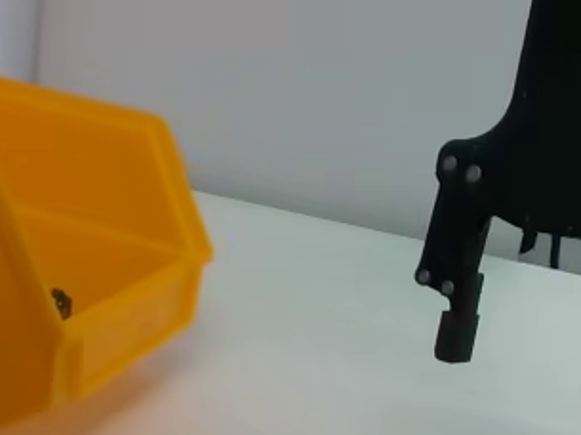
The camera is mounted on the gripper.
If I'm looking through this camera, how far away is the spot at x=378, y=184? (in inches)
Somewhere near 36 inches.
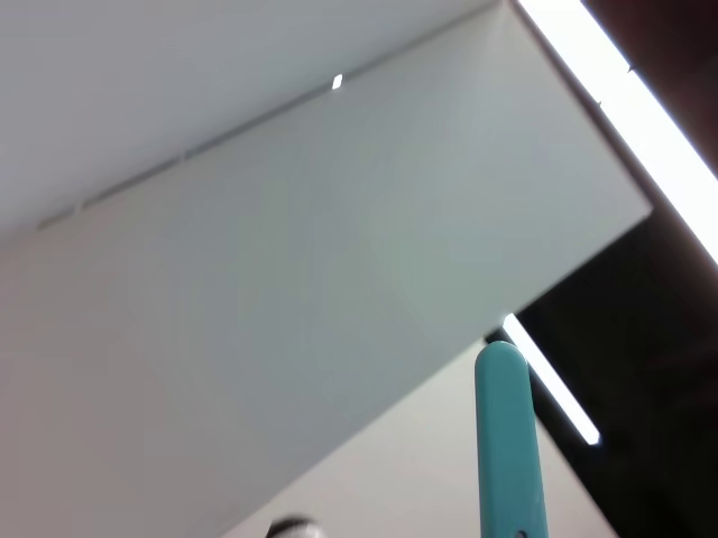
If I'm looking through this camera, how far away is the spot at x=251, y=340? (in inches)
Somewhere near 32 inches.
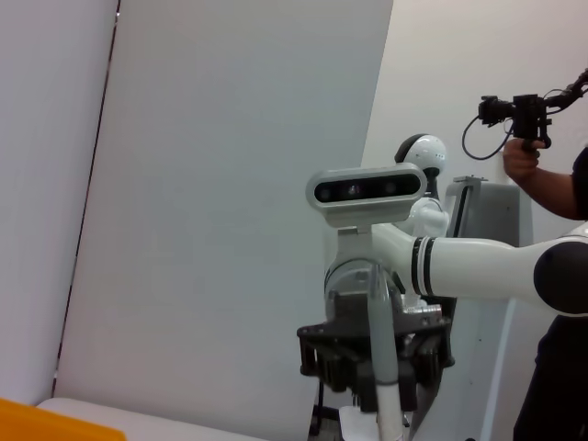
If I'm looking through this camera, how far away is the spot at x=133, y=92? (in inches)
Somewhere near 33 inches.
